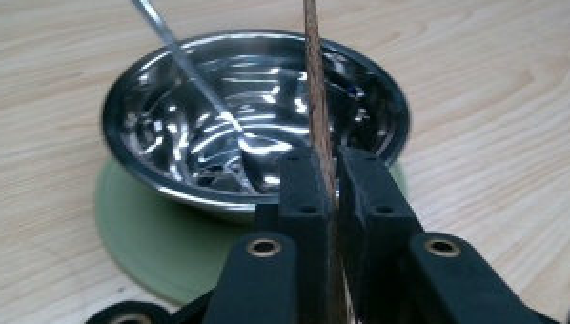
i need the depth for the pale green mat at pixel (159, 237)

24.9 cm

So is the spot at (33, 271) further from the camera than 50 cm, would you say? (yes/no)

no

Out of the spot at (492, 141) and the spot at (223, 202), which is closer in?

the spot at (223, 202)

